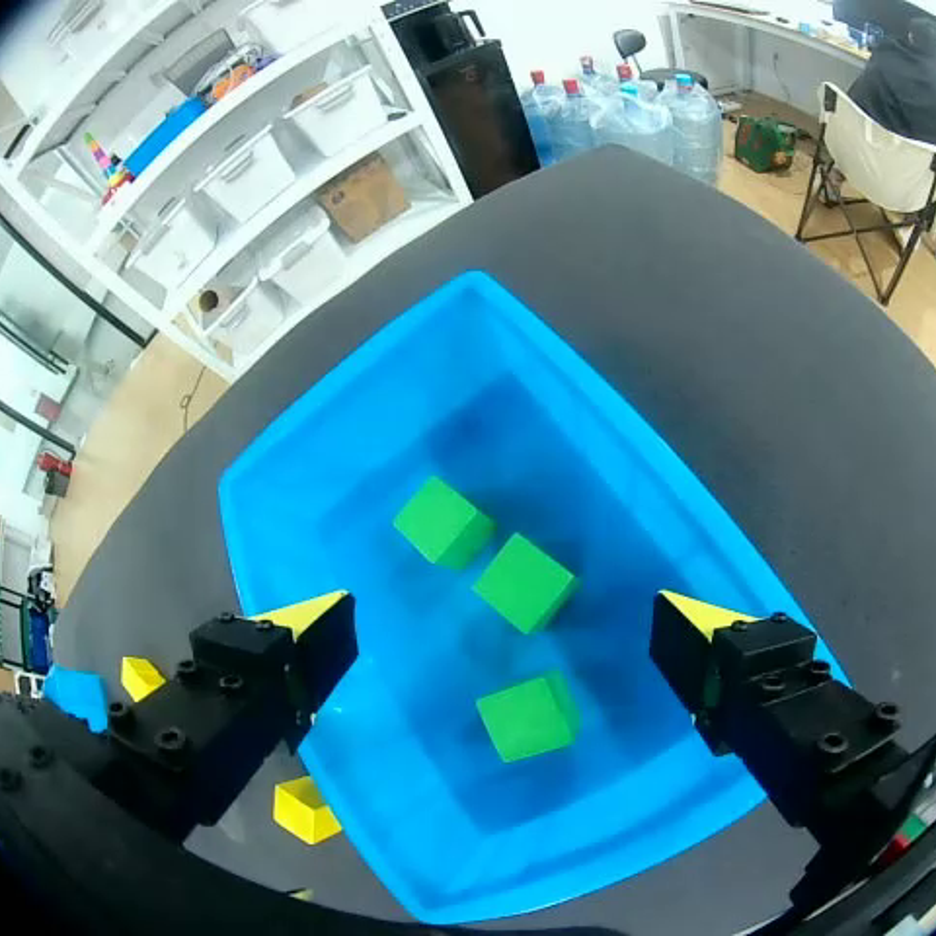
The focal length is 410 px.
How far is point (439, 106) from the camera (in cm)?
97.1
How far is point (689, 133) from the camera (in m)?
0.975
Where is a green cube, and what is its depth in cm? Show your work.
Position in the image: (525, 584)
Edges: (494, 560), (556, 611)
Size in pixels = √((556 − 494)² + (611 − 560)²) = 80 px
Actual size ≈ 3.1 cm
Distance = focal length × actual size / size in pixels = 410 × 3.1 / 80 = 15.9 cm
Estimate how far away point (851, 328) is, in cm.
18.5
